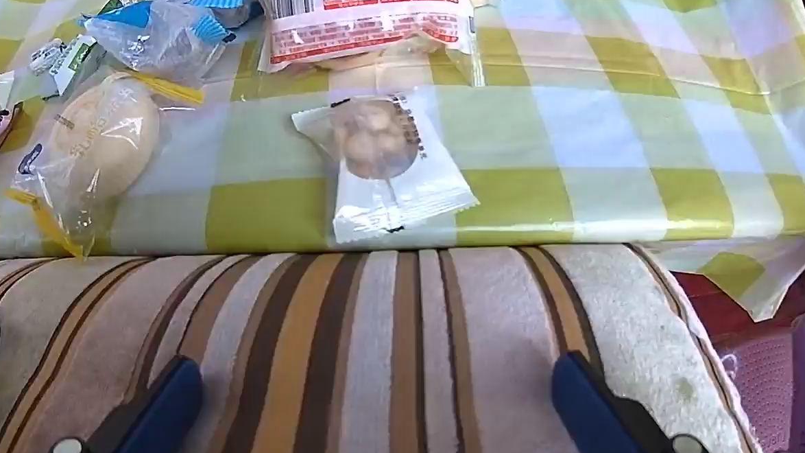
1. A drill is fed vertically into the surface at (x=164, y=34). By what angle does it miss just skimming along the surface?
57°
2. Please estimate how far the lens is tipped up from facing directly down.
26°
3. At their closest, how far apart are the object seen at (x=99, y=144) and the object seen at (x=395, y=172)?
3 inches
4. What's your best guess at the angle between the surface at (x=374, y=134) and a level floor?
13°
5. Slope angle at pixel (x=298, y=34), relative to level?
62°
